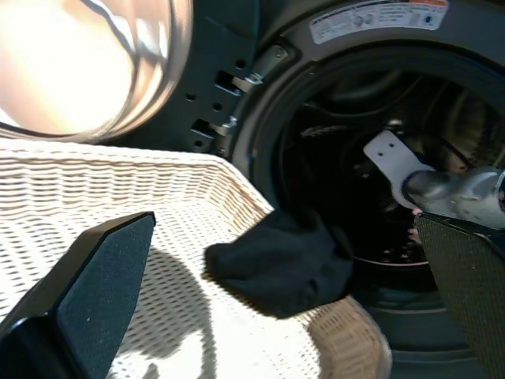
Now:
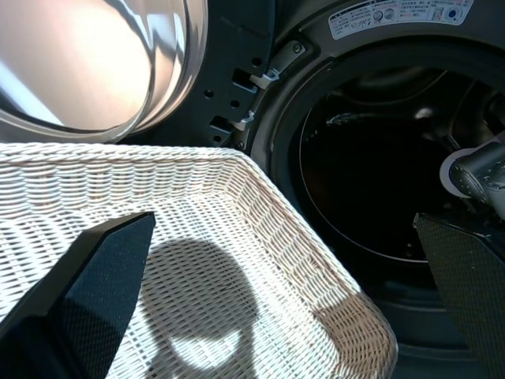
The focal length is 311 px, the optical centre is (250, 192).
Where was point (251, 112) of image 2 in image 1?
[232, 117]
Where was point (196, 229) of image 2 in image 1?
[178, 237]
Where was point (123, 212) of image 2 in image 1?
[100, 219]
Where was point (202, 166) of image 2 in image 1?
[183, 172]
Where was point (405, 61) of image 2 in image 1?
[385, 64]
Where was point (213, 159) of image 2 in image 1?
[194, 164]
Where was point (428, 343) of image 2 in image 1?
[416, 347]
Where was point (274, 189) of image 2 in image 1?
[258, 196]
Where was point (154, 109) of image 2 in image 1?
[133, 111]
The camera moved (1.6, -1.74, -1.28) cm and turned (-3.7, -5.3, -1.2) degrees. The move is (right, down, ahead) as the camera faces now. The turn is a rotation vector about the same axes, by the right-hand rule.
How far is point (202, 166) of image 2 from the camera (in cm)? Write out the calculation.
Match in image 1: (183, 172)
Lens distortion: small
With the camera's turn undone = (183, 172) rotated by (3.7, 5.3, 1.2) degrees = (213, 151)
Shift in y = 151 - 166 = -15 px
Pixels from centre = 151 - 192 = -41 px
Depth = (focal length × move down - pixels from centre × move ahead) / shift = (311 × (-1.74) - (-41) × (-1.28)) / (-15) = (-541.14 - 52.48) / (-15) = -593.62 / (-15) = 39.6 cm
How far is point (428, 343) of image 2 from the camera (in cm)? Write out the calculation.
Match in image 1: (416, 347)
Lens distortion: small
With the camera's turn undone = (416, 347) rotated by (3.7, 5.3, 1.2) degrees = (446, 334)
Shift in x = 446 - 428 = 18 px
Pixels from centre = 446 - 250 = 196 px
Depth = (focal length × move right - pixels from centre × move ahead) / shift = (311 × 1.6 - 196 × (-1.28)) / 18 = (497.6 - (-250.88)) / 18 = 748.48 / 18 = 41.6 cm
